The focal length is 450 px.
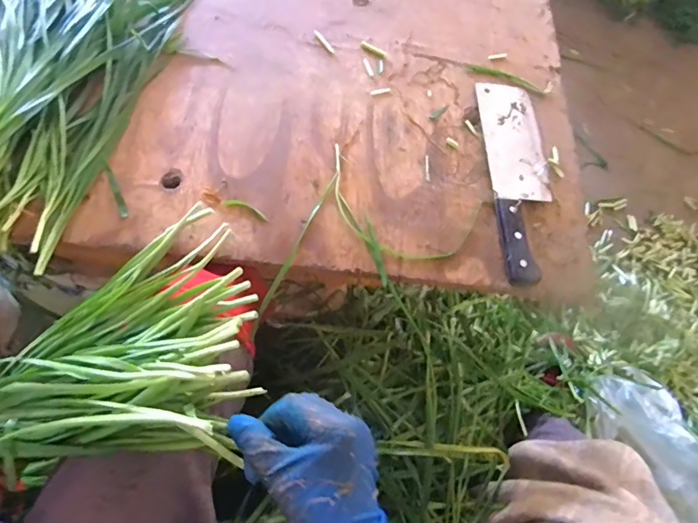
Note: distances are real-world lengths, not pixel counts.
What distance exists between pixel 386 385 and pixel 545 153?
1.111ft

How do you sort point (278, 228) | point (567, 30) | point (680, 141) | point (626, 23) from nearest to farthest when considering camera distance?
point (278, 228)
point (680, 141)
point (567, 30)
point (626, 23)

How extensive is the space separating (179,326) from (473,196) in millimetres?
328

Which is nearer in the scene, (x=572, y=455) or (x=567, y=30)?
(x=572, y=455)

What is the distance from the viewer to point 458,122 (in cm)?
54.1

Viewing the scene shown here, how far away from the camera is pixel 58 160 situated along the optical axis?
0.457m

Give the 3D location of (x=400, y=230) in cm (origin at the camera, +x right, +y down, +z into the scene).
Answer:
(5.3, -3.2, 46.8)

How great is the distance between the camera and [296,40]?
0.566m

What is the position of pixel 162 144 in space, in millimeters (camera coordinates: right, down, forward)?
(-200, -126, 488)

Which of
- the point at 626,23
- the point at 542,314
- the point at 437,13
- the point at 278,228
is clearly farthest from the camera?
the point at 626,23

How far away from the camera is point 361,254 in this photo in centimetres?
45.4

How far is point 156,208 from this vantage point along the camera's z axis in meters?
0.460

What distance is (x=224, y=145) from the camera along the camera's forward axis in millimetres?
496

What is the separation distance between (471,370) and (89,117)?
0.573 metres

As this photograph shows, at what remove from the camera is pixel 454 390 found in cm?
57.8

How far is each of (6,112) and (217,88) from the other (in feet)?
0.680

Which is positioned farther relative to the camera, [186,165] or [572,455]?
[572,455]

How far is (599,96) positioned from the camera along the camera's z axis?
123.2 cm

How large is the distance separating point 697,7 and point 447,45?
1306mm

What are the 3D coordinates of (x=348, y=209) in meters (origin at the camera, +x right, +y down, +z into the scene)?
(0.000, -0.054, 0.470)

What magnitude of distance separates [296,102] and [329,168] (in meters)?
0.097

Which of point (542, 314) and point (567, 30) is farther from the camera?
point (567, 30)

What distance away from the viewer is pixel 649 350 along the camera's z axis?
34.56 inches
